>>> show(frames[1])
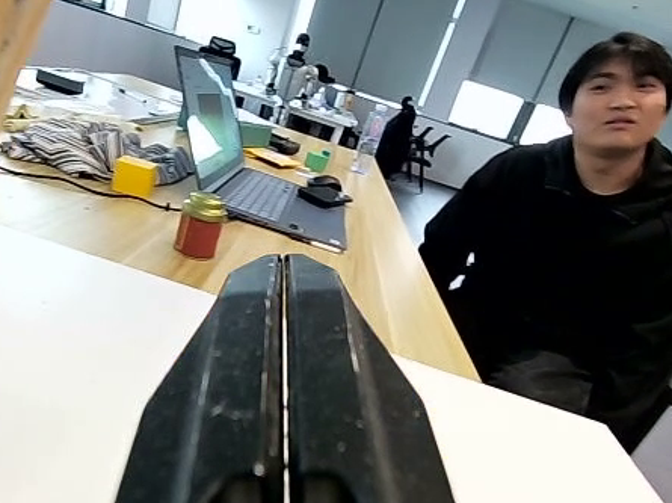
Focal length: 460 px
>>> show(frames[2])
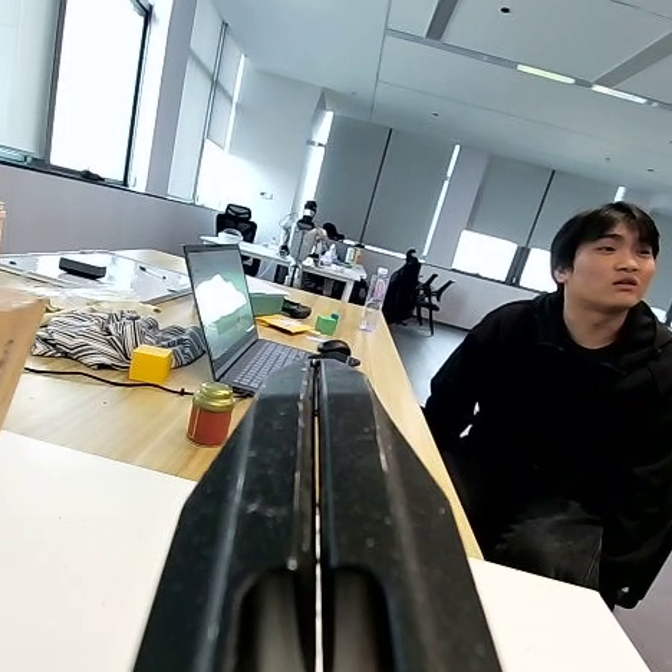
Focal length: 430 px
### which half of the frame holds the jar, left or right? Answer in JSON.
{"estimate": "left"}

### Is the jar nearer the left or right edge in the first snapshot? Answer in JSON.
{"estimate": "left"}

